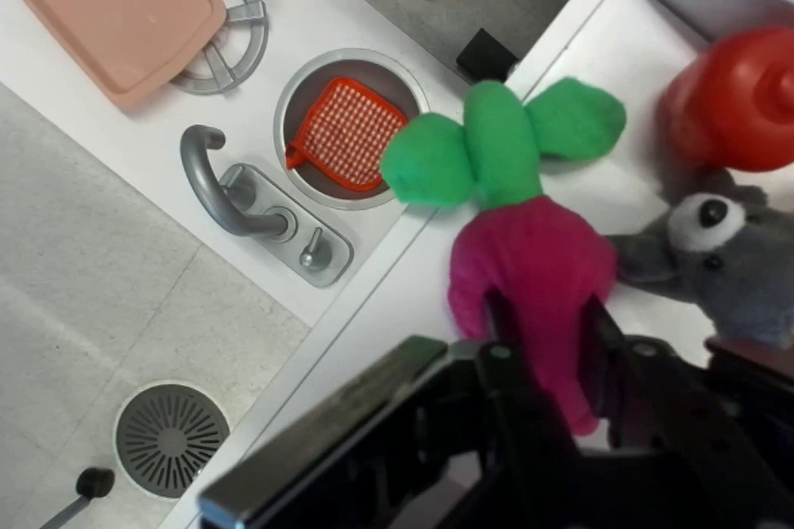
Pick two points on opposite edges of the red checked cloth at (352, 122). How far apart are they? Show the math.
Actual span: about 10.6 cm
Endpoints: (329, 176), (367, 87)
Apparent span = sqrt((367 - 329)^2 + (176 - 87)^2) = 97 px
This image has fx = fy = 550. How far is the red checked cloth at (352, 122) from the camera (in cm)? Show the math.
Depth = focal length * actual span / apparent span = 550 * 10.6 / 97 = 60.1 cm
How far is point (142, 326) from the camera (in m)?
1.076
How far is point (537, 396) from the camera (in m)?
0.102
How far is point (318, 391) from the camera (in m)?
0.204
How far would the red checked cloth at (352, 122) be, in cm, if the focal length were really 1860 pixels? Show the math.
Depth = focal length * actual span / apparent span = 1860 * 10.6 / 97 = 203.3 cm
